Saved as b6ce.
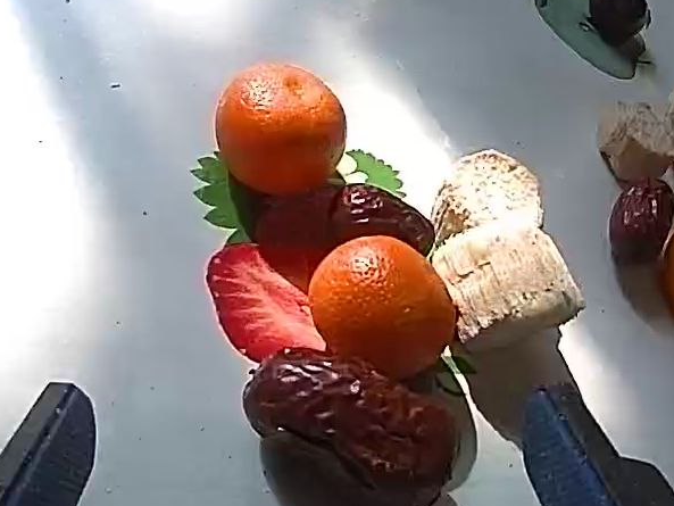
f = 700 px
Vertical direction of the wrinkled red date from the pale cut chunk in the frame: down
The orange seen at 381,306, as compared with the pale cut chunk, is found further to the left in the image.
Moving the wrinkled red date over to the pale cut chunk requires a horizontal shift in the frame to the right.
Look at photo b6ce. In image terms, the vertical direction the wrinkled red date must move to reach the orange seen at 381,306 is up.
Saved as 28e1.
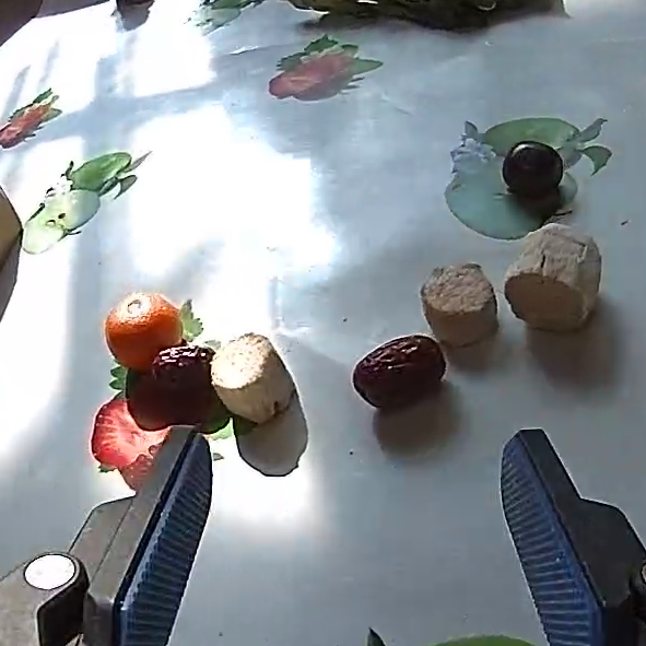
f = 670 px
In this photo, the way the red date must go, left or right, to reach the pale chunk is left.
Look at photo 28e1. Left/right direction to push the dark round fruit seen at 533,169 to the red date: left.
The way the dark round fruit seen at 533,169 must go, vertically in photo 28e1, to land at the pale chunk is down.
